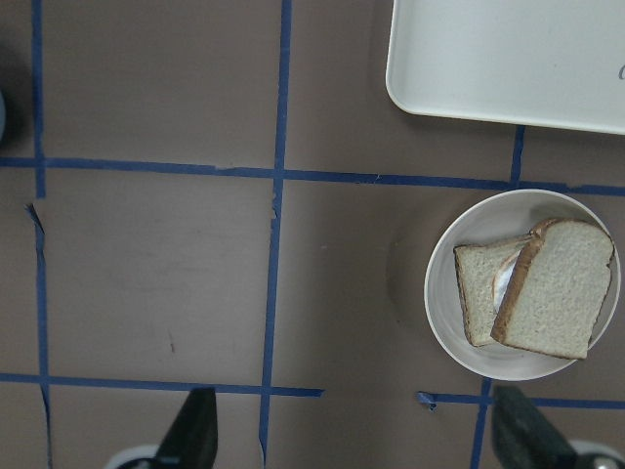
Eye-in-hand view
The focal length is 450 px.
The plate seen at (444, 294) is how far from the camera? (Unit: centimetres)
47.2 cm
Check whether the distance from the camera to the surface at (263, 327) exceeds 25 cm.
yep
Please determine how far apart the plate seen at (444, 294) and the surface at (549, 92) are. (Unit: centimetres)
22.5 cm
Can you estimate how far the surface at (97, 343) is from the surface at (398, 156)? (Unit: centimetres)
37.2 cm
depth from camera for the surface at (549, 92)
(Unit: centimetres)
44.3 cm
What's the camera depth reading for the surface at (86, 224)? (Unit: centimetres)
45.9 cm
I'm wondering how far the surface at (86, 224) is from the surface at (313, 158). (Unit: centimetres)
24.0 cm
